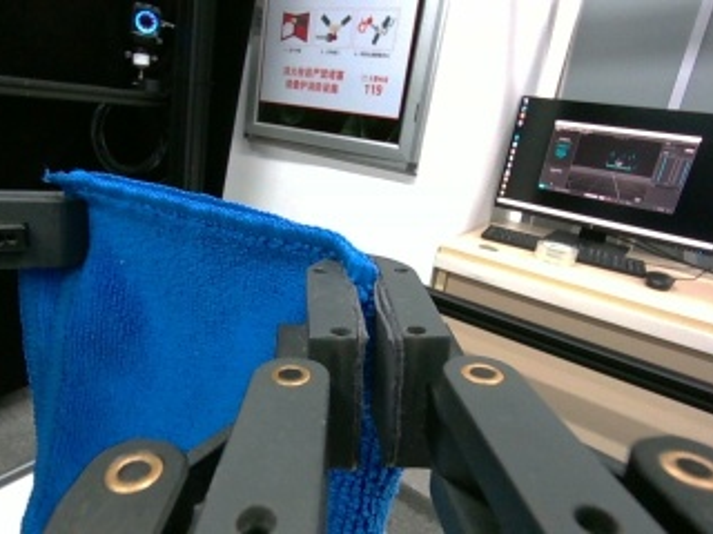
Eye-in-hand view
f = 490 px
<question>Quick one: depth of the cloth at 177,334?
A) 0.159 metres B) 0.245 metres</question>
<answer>A)</answer>
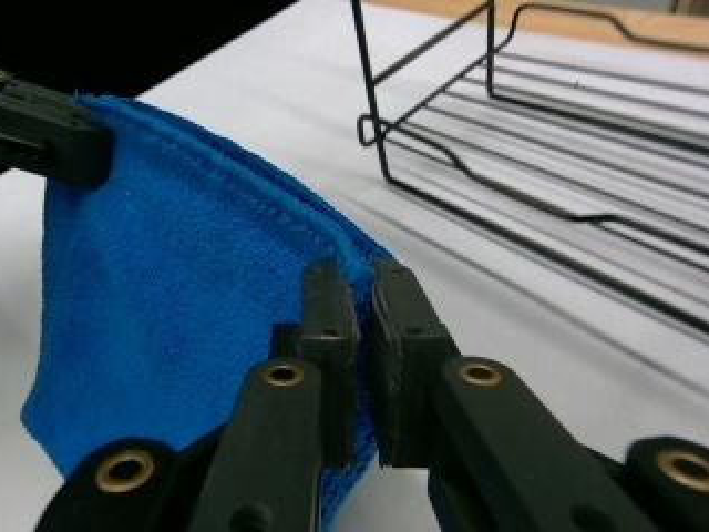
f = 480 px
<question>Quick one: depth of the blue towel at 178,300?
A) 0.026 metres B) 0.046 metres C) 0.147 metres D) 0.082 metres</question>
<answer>C)</answer>
